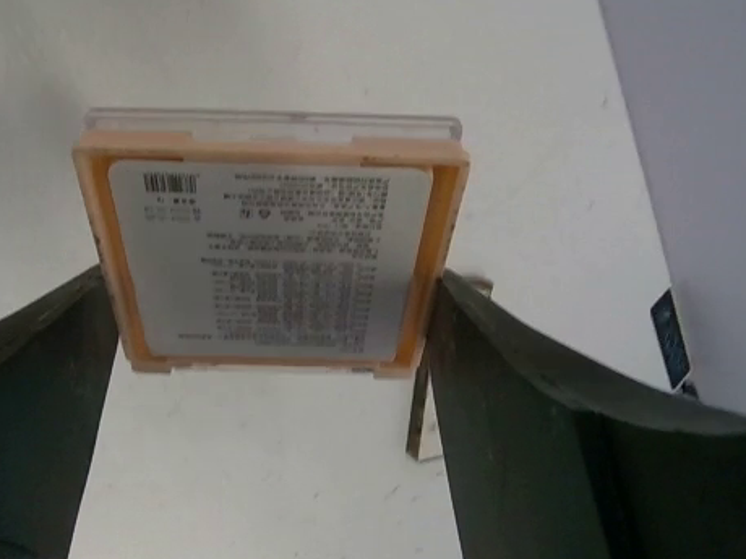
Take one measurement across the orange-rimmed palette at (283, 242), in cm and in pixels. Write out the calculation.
Actual size ≈ 6.8 cm
Edge pixels: (96, 239), (448, 246)
Size in pixels = √((448 − 96)² + (246 − 239)²) = 352 px
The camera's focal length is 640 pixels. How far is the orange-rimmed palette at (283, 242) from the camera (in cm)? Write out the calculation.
Distance from the camera = focal length × actual size / size in pixels = 640 × 6.8 / 352 = 12.4 cm
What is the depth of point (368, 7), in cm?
37.0
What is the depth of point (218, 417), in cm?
36.9
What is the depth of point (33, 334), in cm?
9.7
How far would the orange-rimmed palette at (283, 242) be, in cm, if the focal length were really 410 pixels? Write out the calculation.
Distance from the camera = focal length × actual size / size in pixels = 410 × 6.8 / 352 = 7.9 cm
